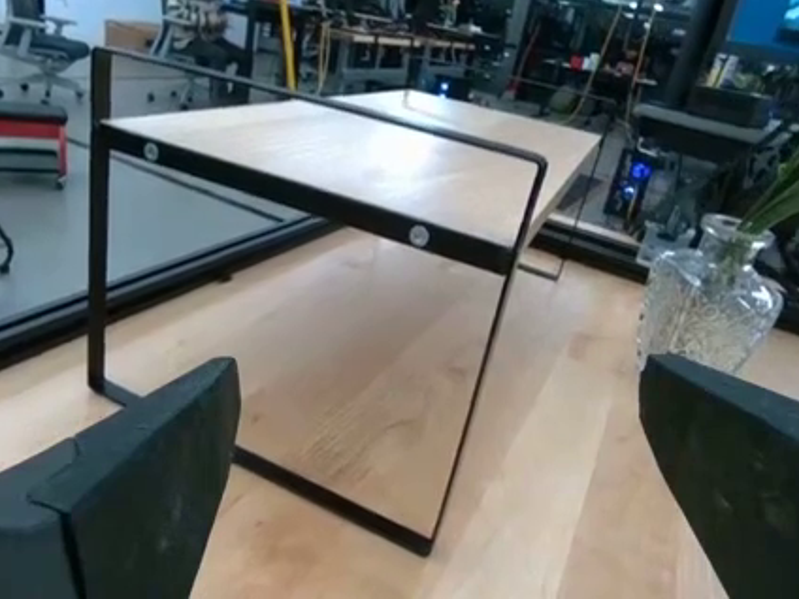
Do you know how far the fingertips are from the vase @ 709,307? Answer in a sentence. That's about 35.3 cm.
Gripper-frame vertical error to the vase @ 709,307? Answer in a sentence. The gripper should go 10.6 cm down.
